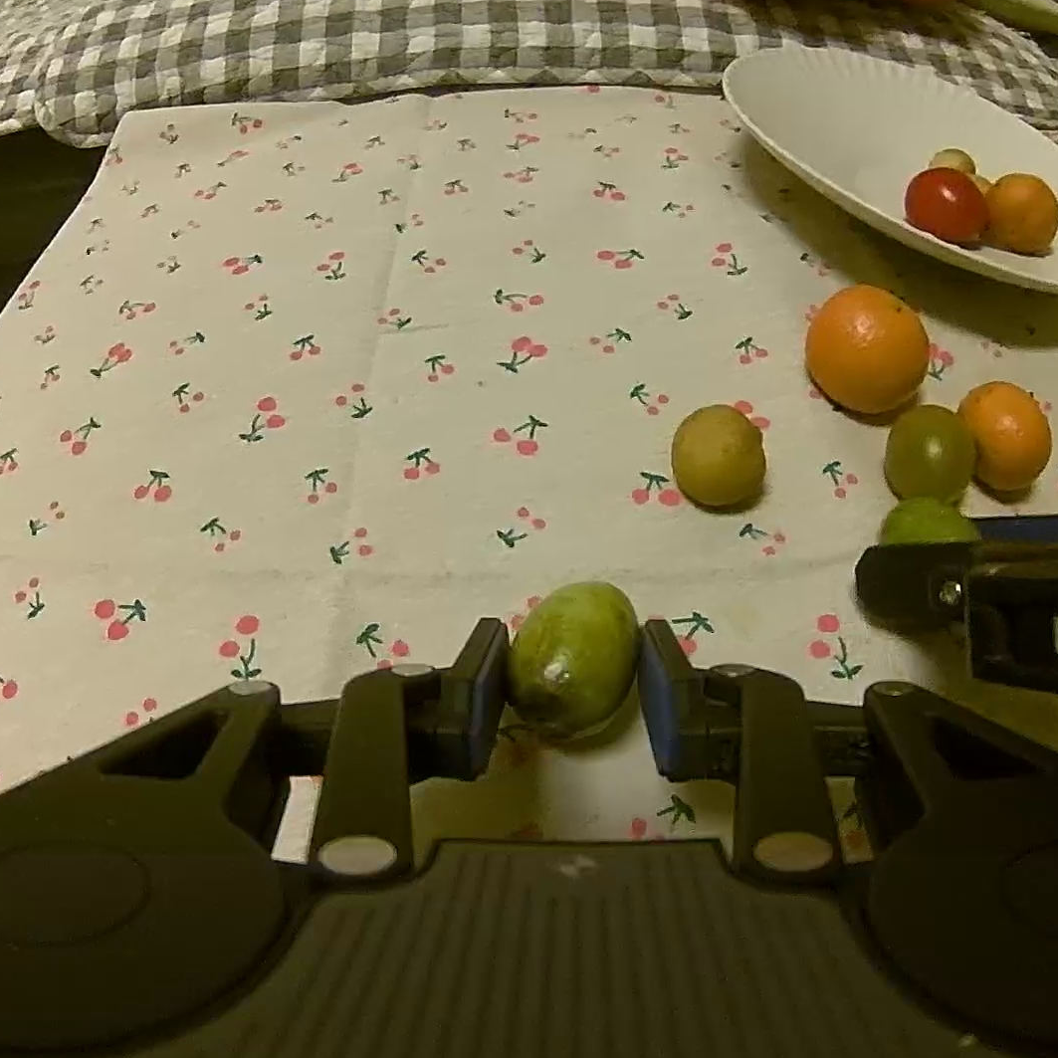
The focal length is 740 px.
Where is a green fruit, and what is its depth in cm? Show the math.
Location: (575, 649)
Edge pixels: (572, 584), (572, 736)
Apparent size = 736 - 584 = 152 px
True size ~ 3.0 cm
Depth = focal length * true size / apparent size = 740 * 3.0 / 152 = 14.6 cm
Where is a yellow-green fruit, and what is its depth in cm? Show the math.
Location: (720, 456)
Edge pixels: (709, 406), (726, 507)
Apparent size = sqrt((726 - 709)**2 + (507 - 406)**2) = 102 px
True size ~ 2.7 cm
Depth = focal length * true size / apparent size = 740 * 2.7 / 102 = 19.6 cm
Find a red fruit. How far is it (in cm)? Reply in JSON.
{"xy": [946, 205], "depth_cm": 26.9}
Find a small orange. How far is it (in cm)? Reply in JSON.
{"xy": [863, 339], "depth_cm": 20.7}
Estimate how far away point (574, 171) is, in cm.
31.0
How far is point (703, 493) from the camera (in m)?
0.195
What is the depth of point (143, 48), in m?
0.328
